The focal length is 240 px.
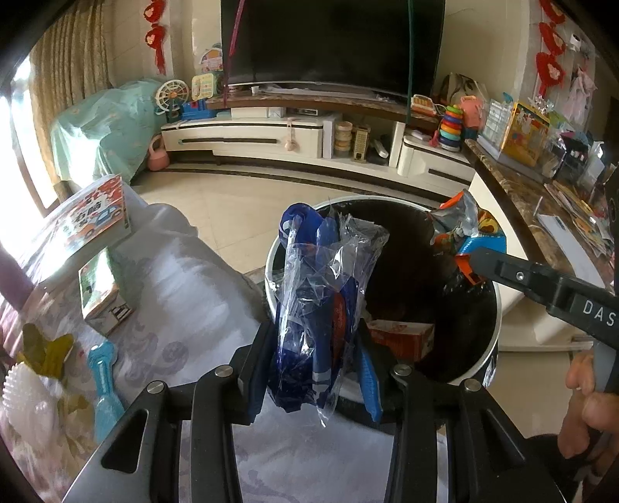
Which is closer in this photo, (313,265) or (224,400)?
(224,400)

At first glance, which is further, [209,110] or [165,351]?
[209,110]

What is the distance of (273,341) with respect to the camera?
99 millimetres

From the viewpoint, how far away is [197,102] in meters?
1.051

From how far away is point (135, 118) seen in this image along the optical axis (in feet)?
3.012

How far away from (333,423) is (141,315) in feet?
0.597

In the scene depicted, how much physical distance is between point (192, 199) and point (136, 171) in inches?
21.15

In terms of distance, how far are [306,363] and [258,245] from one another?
80.3cm

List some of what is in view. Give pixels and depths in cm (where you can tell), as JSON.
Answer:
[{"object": "bin", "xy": [497, 310], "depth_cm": 16.2}, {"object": "cloth-covered table", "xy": [186, 310], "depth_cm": 18.0}, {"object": "blue comb-like toy", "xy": [103, 381]}]

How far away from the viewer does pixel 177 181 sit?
3.827 ft

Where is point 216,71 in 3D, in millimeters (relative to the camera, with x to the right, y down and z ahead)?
(-570, -1167, 992)

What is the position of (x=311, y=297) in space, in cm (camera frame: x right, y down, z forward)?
(0.0, 1.1, 9.4)

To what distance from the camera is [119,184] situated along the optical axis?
275 millimetres

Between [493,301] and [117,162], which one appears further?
[117,162]

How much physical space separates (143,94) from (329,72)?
1.122 m

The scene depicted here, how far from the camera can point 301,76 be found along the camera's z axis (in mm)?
943

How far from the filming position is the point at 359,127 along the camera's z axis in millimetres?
1013

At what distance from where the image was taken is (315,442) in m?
0.124
